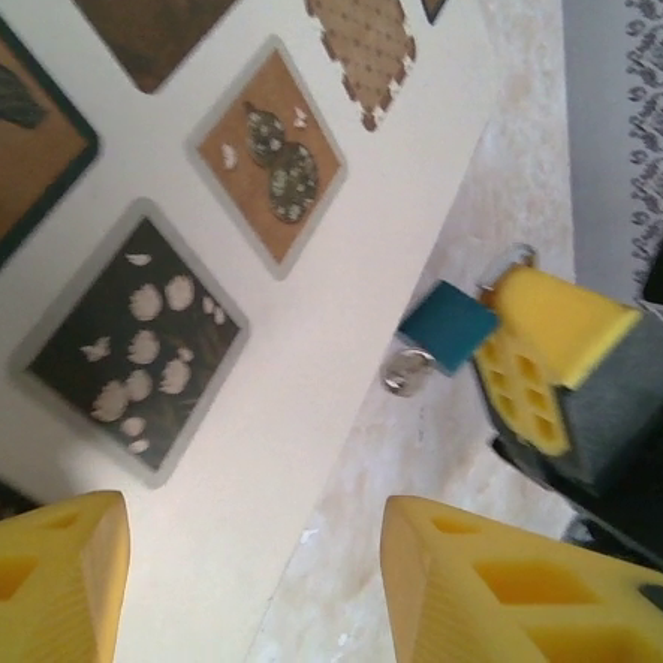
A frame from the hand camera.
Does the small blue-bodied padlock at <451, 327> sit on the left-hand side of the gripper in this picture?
No
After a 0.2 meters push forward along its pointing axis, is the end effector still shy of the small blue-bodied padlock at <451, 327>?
No
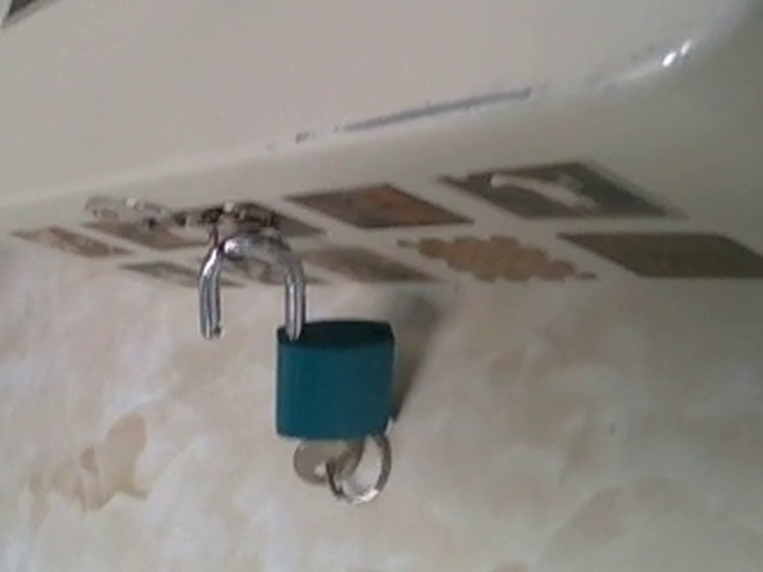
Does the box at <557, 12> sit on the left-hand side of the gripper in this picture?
No
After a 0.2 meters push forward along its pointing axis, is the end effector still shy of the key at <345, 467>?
No
